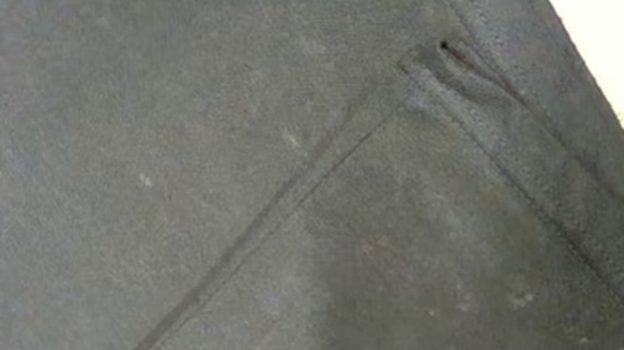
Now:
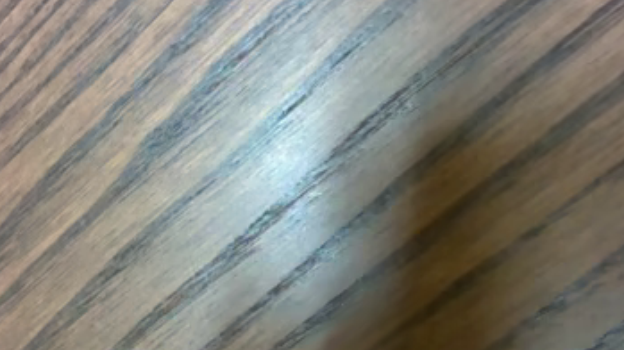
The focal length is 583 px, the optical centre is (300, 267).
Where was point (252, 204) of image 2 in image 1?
out of view
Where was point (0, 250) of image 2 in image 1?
out of view
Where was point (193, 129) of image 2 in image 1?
out of view
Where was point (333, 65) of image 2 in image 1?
out of view
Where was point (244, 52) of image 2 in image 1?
out of view
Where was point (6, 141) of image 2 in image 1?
out of view
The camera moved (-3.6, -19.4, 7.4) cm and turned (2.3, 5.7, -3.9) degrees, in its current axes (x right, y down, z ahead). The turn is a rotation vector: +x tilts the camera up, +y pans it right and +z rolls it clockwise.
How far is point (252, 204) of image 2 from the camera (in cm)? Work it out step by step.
Match in image 1: out of view, so can't triangulate
Depth by eye: about 10.0 cm
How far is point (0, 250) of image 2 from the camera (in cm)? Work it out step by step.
Match in image 1: out of view, so can't triangulate
Depth by eye: about 11.1 cm
